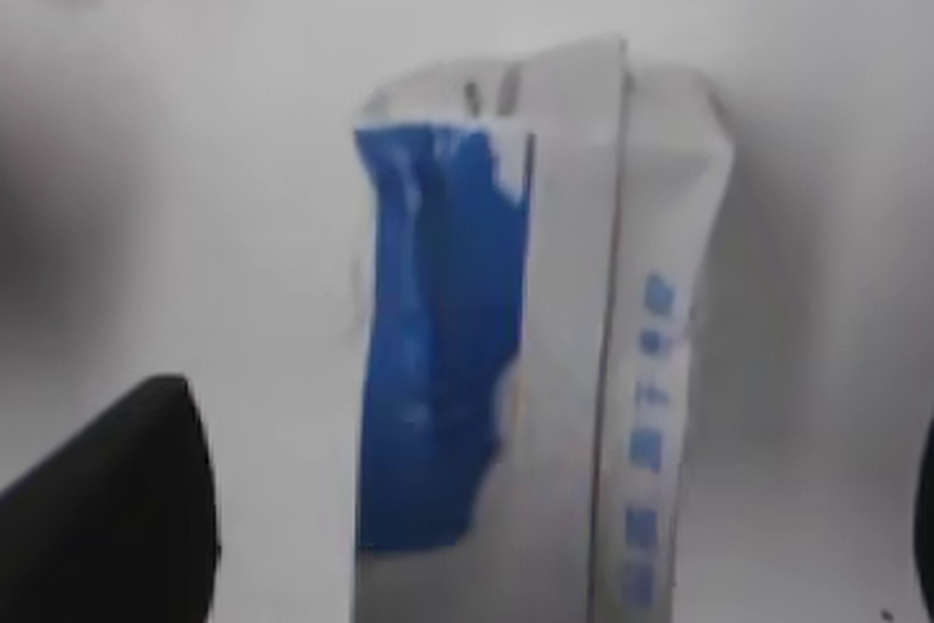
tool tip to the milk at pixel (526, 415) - 0.7 cm
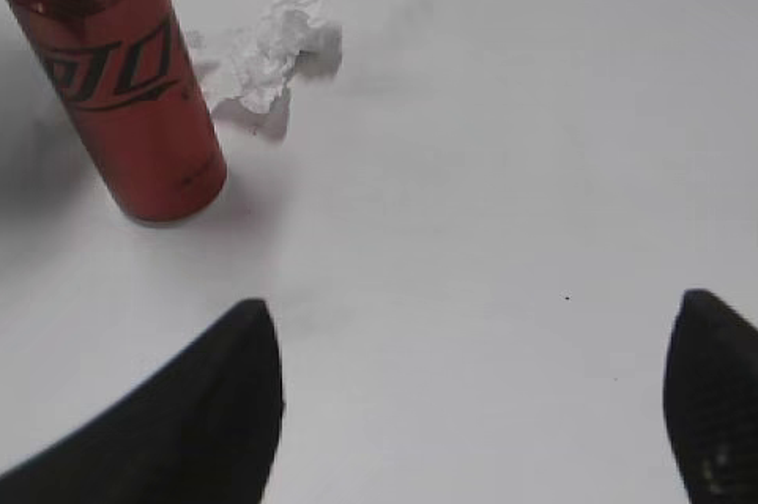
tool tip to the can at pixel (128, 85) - 25.0 cm
